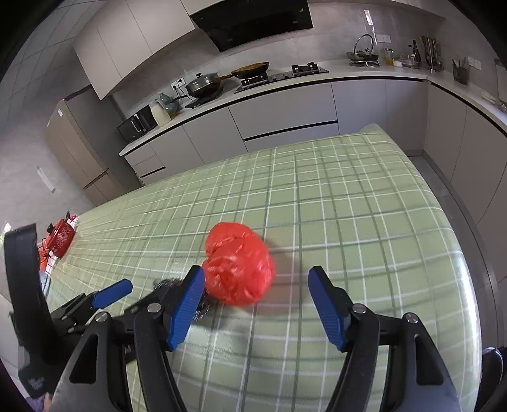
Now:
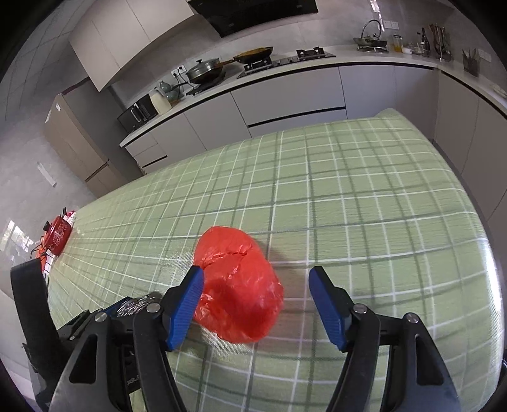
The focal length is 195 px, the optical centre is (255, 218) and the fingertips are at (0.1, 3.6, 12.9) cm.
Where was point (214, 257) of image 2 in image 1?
[223, 241]
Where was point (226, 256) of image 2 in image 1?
[233, 240]
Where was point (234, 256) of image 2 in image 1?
[239, 241]
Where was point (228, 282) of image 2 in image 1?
[233, 262]
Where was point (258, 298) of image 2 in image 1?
[256, 275]
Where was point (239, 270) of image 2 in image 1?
[242, 253]
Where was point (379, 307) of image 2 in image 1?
[349, 279]
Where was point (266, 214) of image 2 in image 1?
[261, 214]
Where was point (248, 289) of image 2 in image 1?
[249, 268]
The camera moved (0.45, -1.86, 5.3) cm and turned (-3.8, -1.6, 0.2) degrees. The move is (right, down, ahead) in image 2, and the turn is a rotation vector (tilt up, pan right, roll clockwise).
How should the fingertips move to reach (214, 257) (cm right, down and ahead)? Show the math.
In image 1: (223, 241)
Lens distortion: small
Corrected for the turn = (223, 241) rotated by (3.8, 1.6, -0.2) degrees = (229, 228)
Parallax in y = 228 - 257 = -29 px
Pixels from centre = 228 - 218 = 10 px
Depth = (focal length * move down - pixels from centre * move ahead) / parallax = (195 * (-1.86) - 10 * 5.3) / (-29) = (-362.7 - 53) / (-29) = -415.7 / (-29) = 14.3 cm
Right of the camera = (x - centre x) * depth / focal length = (214 - 255) * 14.3 / 195 = -3.0 cm
Down from the camera = (y - centre y) * depth / focal length = (257 - 218) * 14.3 / 195 = 2.9 cm
Offset = (right, down, depth) - fingertips = (-3.0, 2.9, 14.3) - (0.1, 3.6, 12.9) = (-3.1, -0.7, 1.4) cm
Is that point where the fingertips would close? no
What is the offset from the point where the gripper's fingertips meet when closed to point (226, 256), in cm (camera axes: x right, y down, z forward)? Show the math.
In image 1: (233, 240)
Lens distortion: small
Corrected for the turn = (233, 240) rotated by (3.8, 1.6, -0.2) degrees = (239, 227)
Parallax in y = 227 - 256 = -29 px
Pixels from centre = 227 - 218 = 9 px
Depth = (focal length * move down - pixels from centre * move ahead) / parallax = (195 * (-1.86) - 9 * 5.3) / (-29) = (-362.7 - 47.7) / (-29) = -410.4 / (-29) = 14.2 cm
Right of the camera = (x - centre x) * depth / focal length = (226 - 255) * 14.2 / 195 = -2.1 cm
Down from the camera = (y - centre y) * depth / focal length = (256 - 218) * 14.2 / 195 = 2.8 cm
Offset = (right, down, depth) - fingertips = (-2.1, 2.8, 14.2) - (0.1, 3.6, 12.9) = (-2.2, -0.8, 1.3) cm
Is that point where the fingertips would close? maybe
